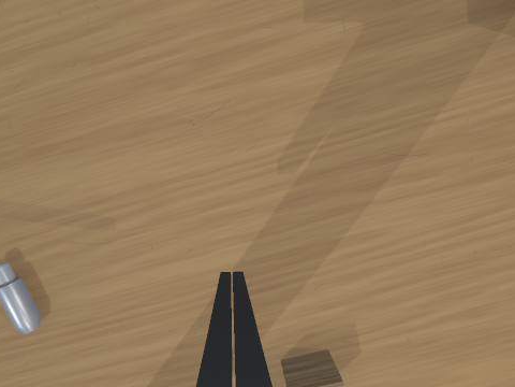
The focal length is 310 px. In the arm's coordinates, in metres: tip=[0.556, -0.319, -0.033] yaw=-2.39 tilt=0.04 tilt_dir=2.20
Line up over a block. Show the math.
Block: pixel (311, 371)
Where the gripper would land: (231, 238)
Gap right in the picture ≈ 0.053 m
Gap up in the picture ≈ -0.090 m
Picture right, in the arm's axes = (cos(yaw), sin(yaw)) = (cos(-2.39), sin(-2.39)) = (-0.731, -0.683)
Picture up, in the arm's axes = (-sin(yaw), cos(yaw)) = (0.683, -0.731)
Move = gap right · picture right + gap up · picture up = 0.053 · (-0.731, -0.683) + (-0.090) · (0.683, -0.731) = (-0.100, 0.030) m
New position = tip + move = (0.556, -0.319) + (-0.100, 0.030) = (0.456, -0.289) m
Distance to move = √((-0.100)² + 0.030²) = 0.104 m
Lined up already (within 0.02 m)? 0.104 ≥ 0.02, so no
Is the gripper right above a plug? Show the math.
Plug: pixel (15, 299)
Where the gripper would land: (231, 238)
Gap right in the picture ≈ -0.145 m
Gap up in the picture ≈ -0.035 m
Picture right, in the arm's axes = (cos(yaw), sin(yaw)) = (cos(-2.39), sin(-2.39)) = (-0.731, -0.683)
Picture up, in the arm's axes = (-sin(yaw), cos(yaw)) = (0.683, -0.731)
Move = gap right · picture right + gap up · picture up = -0.145 · (-0.731, -0.683) + (-0.035) · (0.683, -0.731) = (0.082, 0.125) m
New position = tip + move = (0.556, -0.319) + (0.082, 0.125) = (0.638, -0.194) m
Distance to move = √(0.082² + 0.125²) = 0.149 m
Lined up (within 0.02 m)? 0.149 ≥ 0.02, so no
